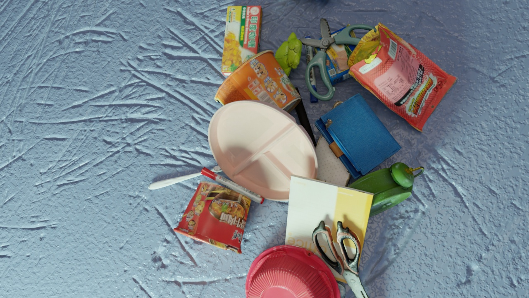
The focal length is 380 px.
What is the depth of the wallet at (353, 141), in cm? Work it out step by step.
Edges: (336, 106), (378, 165)
Real size parallel to the image plane ~ 13.4 cm
Apparent size = sqrt((378 - 336)**2 + (165 - 106)**2) = 72 px
Distance from the camera = focal length * real size / apparent size = 380 * 13.4 / 72 = 70.7 cm
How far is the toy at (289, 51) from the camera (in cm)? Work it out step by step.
Edges: (301, 42), (280, 66)
Real size parallel to the image plane ~ 6.6 cm
Apparent size = sqrt((301 - 280)**2 + (66 - 42)**2) = 32 px
Distance from the camera = focal length * real size / apparent size = 380 * 6.6 / 32 = 78.4 cm
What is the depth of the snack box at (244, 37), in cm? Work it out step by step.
Edges: (235, 5), (228, 76)
Real size parallel to the image plane ~ 15.7 cm
Apparent size = sqrt((235 - 228)**2 + (76 - 5)**2) = 71 px
Distance from the camera = focal length * real size / apparent size = 380 * 15.7 / 71 = 84.0 cm
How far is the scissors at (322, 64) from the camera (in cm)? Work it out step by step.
Edges: (367, 24), (318, 99)
Real size parallel to the image plane ~ 17.4 cm
Apparent size = sqrt((367 - 318)**2 + (99 - 24)**2) = 90 px
Distance from the camera = focal length * real size / apparent size = 380 * 17.4 / 90 = 73.5 cm
